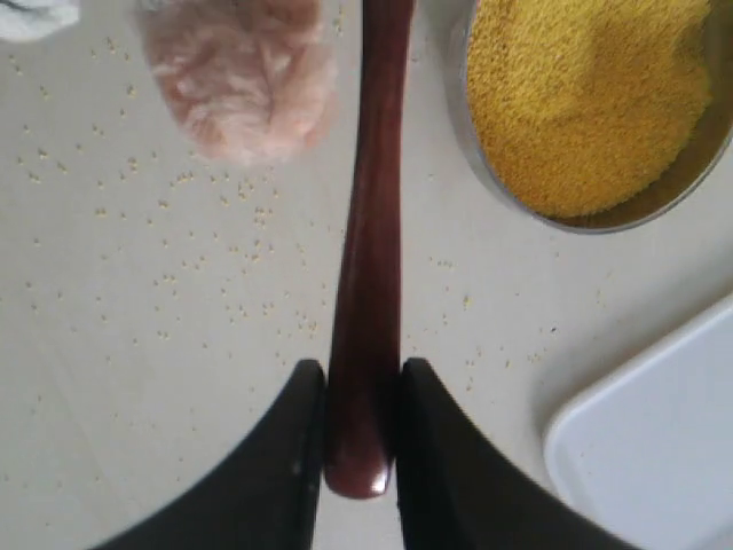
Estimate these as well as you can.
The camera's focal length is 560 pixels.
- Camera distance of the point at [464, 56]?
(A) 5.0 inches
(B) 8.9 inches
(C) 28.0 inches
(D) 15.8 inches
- (B)
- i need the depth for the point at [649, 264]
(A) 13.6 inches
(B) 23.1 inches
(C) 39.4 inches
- (A)
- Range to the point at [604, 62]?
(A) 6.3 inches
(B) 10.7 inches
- (B)
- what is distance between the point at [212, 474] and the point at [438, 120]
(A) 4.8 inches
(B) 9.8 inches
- (B)
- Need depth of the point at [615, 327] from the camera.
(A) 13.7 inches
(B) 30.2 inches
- (A)
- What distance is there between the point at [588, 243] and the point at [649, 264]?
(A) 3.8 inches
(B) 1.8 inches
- (B)
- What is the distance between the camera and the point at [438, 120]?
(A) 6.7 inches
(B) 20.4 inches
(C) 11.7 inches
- (C)
